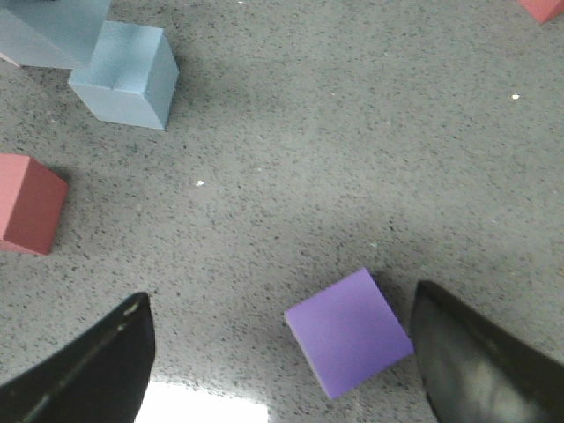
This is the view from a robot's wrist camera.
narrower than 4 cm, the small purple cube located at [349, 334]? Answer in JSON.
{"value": false}
